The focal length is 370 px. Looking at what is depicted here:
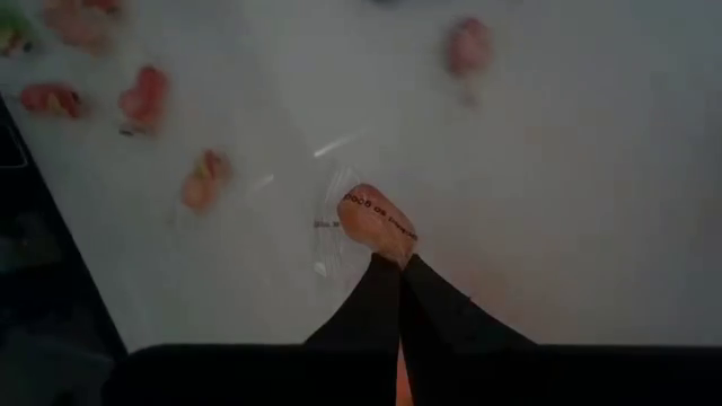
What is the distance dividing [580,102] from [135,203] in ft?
1.11

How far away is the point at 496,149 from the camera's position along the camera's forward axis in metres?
0.26

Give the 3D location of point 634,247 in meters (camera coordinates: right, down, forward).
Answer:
(0.186, 0.029, 0.250)

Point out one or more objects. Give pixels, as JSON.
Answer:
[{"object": "pink candy", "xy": [375, 220]}]

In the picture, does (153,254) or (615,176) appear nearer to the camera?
(615,176)

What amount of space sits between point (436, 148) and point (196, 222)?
19.0cm

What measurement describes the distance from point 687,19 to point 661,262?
0.526ft

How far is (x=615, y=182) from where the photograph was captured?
249mm

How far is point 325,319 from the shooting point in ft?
0.91

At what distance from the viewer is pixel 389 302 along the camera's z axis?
0.07 m

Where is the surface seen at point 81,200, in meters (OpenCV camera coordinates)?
(-0.228, -0.004, 0.293)

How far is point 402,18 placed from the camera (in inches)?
10.14

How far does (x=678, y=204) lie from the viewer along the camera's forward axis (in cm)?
24.5

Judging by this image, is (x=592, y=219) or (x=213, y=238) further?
(x=213, y=238)

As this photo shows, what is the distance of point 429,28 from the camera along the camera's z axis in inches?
10.08

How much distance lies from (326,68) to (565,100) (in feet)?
0.55

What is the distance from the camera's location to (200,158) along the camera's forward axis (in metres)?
0.28
